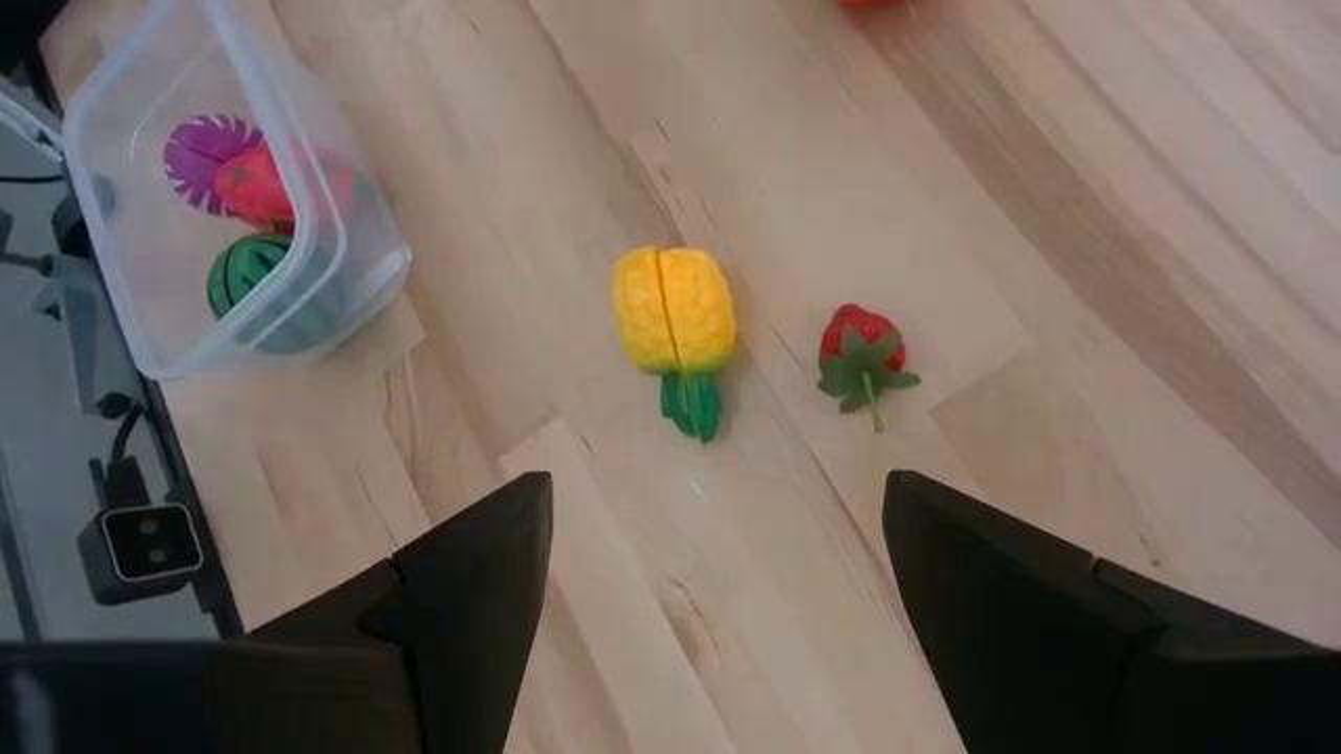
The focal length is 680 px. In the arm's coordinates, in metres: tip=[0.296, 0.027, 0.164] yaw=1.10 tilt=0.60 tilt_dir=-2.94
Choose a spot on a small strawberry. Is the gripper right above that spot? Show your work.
Small strawberry: at (864, 355)
Where the gripper would land: (867, 470)
Error right in the image ~ 0.003 m
Error up in the image ~ 0.042 m
Image right, in the arm's axes = (cos(yaw), sin(yaw)) = (cos(1.10), sin(1.10)) = (0.454, 0.891)
Image up, in the arm's axes = (-sin(yaw), cos(yaw)) = (-0.891, 0.454)
Move = error right * image right + error up * image up = 0.003 * (0.454, 0.891) + 0.042 * (-0.891, 0.454) = (-0.036, 0.022) m
Goal = tip + move = (0.296, 0.027) + (-0.036, 0.022) = (0.260, 0.049) m
Distance to move = sqrt((-0.036)**2 + 0.022**2) = 0.042 m
Lined up (within 0.02 m)? 0.042 >= 0.02, so no
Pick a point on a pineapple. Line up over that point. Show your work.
Pineapple: at (673, 294)
Where the gripper would land: (867, 470)
Error right in the image ~ -0.064 m
Error up in the image ~ 0.067 m
Image right, in the arm's axes = (cos(yaw), sin(yaw)) = (cos(1.10), sin(1.10)) = (0.454, 0.891)
Image up, in the arm's axes = (-sin(yaw), cos(yaw)) = (-0.891, 0.454)
Move = error right * image right + error up * image up = -0.064 * (0.454, 0.891) + 0.067 * (-0.891, 0.454) = (-0.089, -0.027) m
Goal = tip + move = (0.296, 0.027) + (-0.089, -0.027) = (0.207, 0.000) m
Distance to move = sqrt((-0.089)**2 + (-0.027)**2) = 0.093 m
Already lined up (within 0.02 m)? 0.093 >= 0.02, so no
